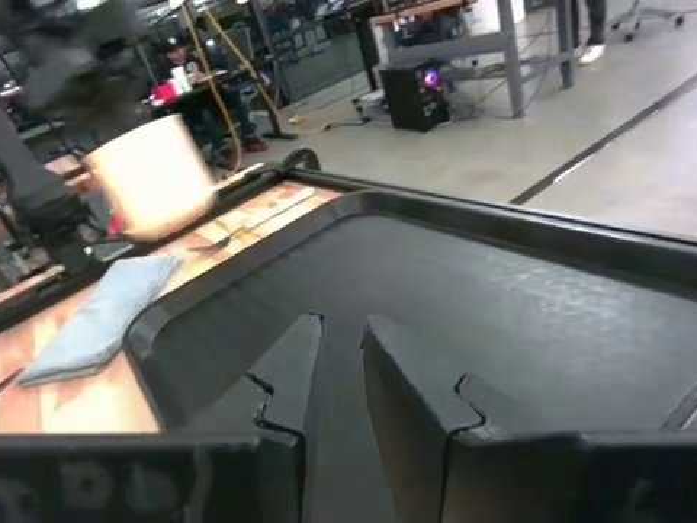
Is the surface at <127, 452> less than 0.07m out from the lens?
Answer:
yes
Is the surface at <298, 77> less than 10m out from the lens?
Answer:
yes
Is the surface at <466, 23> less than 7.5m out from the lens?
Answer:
yes
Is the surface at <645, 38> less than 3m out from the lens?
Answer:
no
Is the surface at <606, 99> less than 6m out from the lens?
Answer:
yes
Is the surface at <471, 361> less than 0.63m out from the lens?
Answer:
yes
